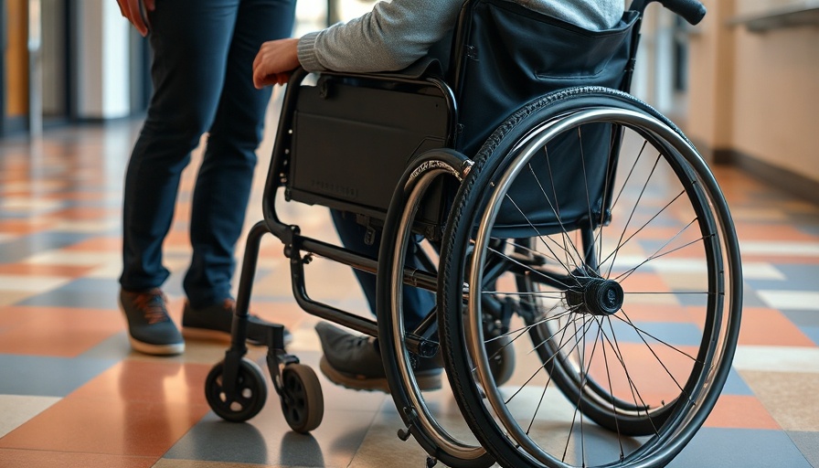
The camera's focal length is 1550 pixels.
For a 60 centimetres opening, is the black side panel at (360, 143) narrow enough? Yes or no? Yes.
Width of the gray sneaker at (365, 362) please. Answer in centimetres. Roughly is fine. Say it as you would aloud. Eleven centimetres.
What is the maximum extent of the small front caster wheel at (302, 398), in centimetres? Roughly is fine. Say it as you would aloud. Thirteen centimetres.
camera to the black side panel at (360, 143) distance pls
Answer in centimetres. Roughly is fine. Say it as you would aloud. Two hundred seventy-three centimetres.
